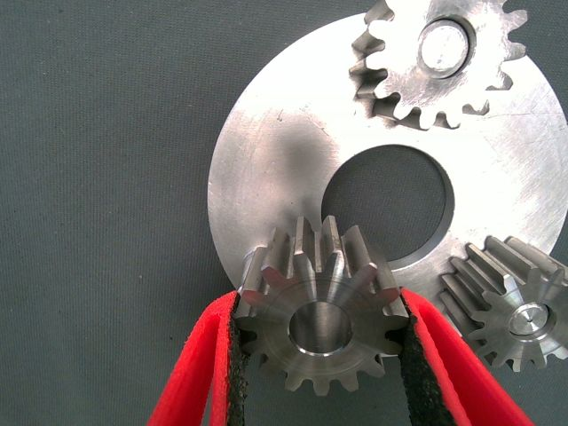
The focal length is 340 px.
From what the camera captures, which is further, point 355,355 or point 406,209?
point 406,209

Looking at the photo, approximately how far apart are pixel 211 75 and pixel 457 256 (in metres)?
0.111

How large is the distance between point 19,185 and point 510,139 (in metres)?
0.181

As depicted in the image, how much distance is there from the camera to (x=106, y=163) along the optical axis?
0.127m

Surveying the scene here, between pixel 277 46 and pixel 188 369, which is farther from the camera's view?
pixel 277 46

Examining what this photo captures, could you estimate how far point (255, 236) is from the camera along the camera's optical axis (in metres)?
0.127

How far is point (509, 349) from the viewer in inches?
4.27

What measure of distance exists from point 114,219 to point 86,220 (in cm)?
1.1

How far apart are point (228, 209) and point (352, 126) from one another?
52 millimetres

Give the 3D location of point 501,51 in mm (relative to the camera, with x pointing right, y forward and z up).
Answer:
(52, 82, 41)

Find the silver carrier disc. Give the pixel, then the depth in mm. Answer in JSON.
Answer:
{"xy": [266, 160], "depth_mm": 117}

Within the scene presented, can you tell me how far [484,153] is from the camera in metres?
0.117

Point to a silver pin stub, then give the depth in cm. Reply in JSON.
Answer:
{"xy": [253, 270], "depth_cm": 9.1}

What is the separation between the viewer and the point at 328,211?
12.9 centimetres

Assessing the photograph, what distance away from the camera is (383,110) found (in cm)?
9.6

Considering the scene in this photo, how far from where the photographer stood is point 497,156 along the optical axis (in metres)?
0.117

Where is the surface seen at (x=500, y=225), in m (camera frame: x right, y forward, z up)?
(0.079, 0.125, -0.002)

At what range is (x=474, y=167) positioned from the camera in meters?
0.118
